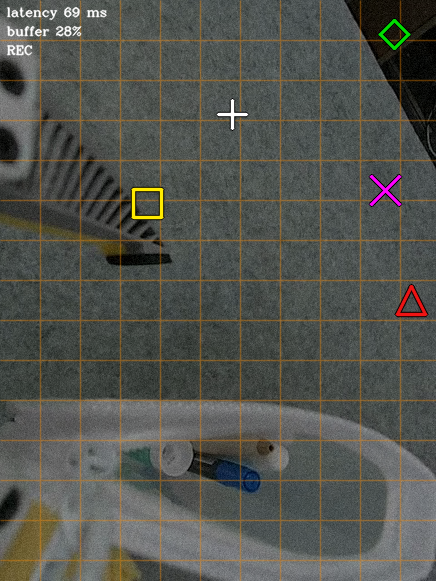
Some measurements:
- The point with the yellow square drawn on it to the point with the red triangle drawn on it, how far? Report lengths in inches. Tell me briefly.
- Just about 10.5 inches.
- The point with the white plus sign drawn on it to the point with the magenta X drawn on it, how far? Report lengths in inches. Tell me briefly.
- Roughly 6.5 inches in a straight line.
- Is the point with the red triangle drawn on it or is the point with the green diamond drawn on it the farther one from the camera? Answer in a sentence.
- That would be the point with the green diamond drawn on it.
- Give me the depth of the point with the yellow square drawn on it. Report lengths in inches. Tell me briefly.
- Close to 11.8 inches.
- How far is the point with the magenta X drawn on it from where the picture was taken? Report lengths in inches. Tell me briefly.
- Depth: 15.4 inches.
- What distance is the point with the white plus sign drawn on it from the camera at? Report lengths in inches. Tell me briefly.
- Looks like 13.0 inches.
